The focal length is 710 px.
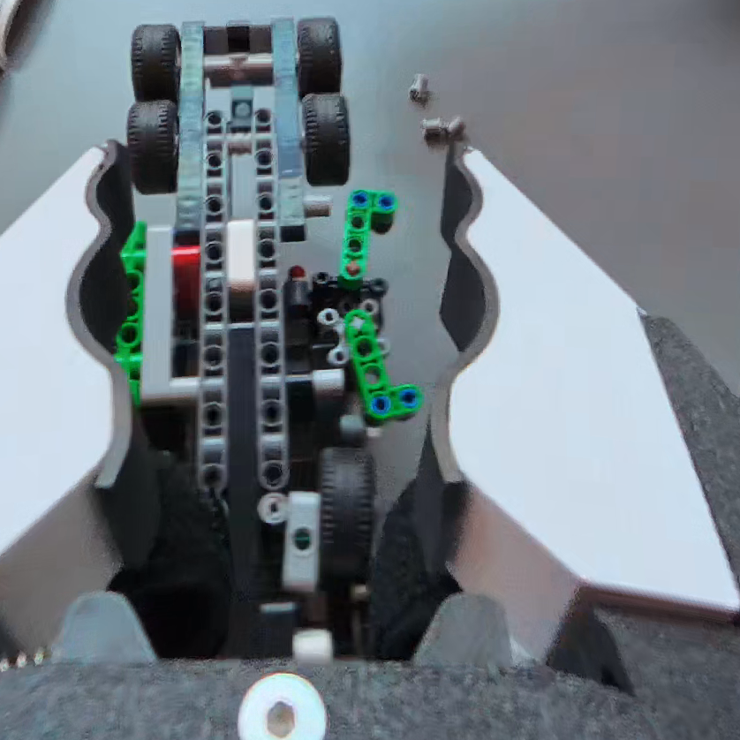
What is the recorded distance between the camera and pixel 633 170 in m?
0.323

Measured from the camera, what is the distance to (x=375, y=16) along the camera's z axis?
0.332m

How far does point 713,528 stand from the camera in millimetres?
75

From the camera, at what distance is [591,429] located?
0.083 m

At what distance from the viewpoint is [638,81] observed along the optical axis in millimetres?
335

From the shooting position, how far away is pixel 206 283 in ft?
0.667

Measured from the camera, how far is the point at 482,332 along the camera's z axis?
94 mm

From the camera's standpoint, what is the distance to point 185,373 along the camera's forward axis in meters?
0.205

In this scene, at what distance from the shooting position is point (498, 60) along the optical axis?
1.089 feet
